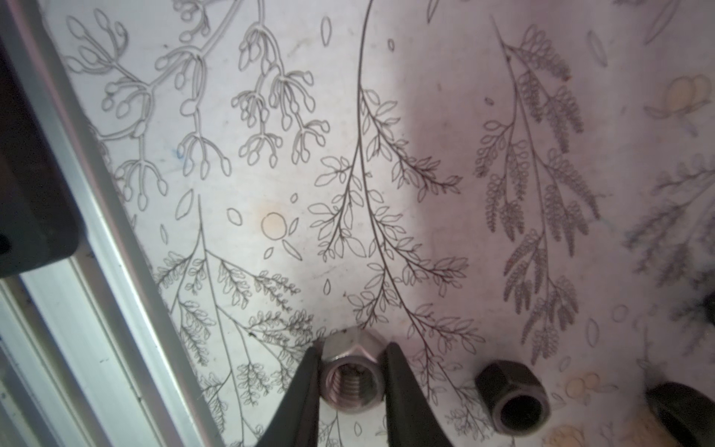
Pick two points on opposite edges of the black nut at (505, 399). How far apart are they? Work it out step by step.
True size: about 2.0 cm
Edge pixels: (486, 409), (541, 384)
Apparent size = sqrt((541 - 486)^2 + (409 - 384)^2) = 60 px
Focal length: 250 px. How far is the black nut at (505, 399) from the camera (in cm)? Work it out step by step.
Depth = focal length * true size / apparent size = 250 * 2.0 / 60 = 8.3 cm
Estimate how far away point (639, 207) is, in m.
0.08
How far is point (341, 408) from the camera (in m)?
0.09
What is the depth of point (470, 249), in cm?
8.8
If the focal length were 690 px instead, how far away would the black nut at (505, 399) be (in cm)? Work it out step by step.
Depth = focal length * true size / apparent size = 690 * 2.0 / 60 = 23.0 cm
